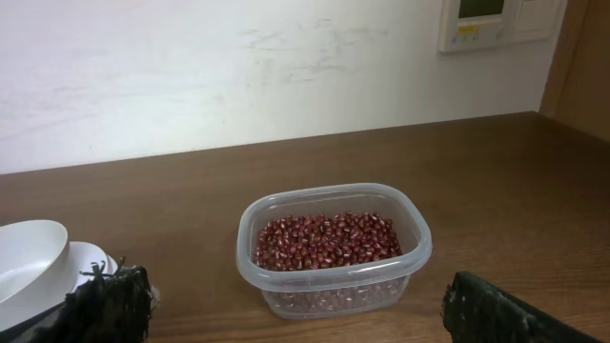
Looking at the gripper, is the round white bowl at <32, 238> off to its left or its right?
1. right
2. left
2
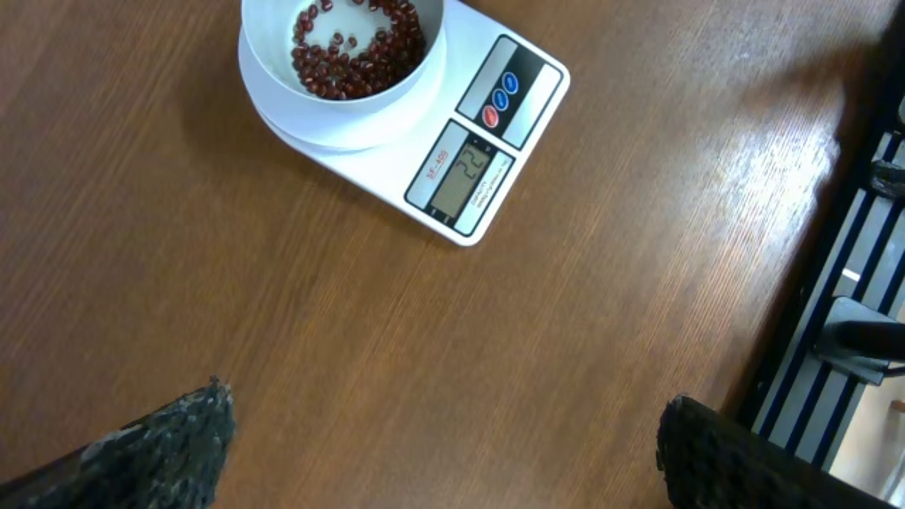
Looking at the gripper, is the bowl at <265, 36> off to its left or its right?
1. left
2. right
1
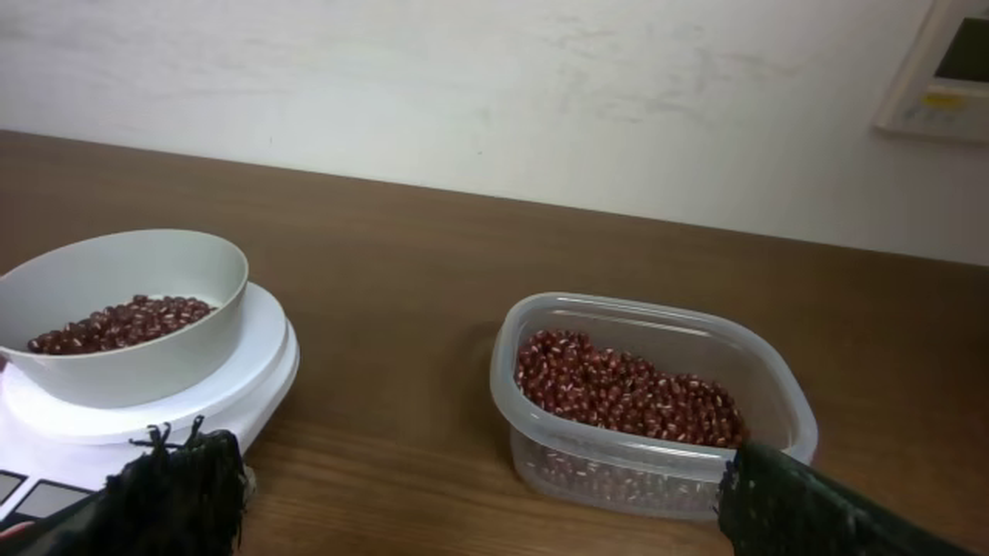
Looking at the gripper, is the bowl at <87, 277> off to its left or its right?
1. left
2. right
1
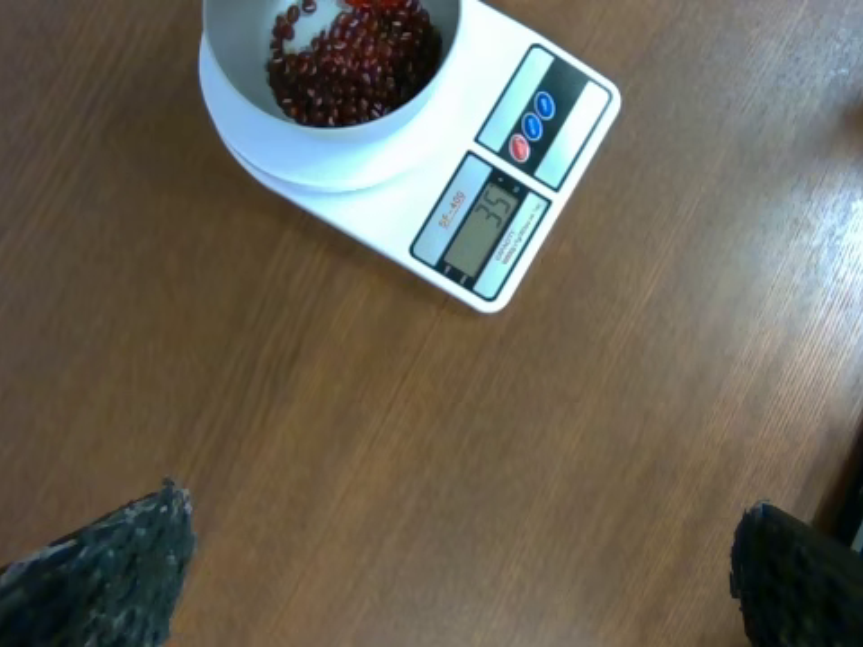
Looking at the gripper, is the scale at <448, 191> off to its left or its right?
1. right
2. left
2
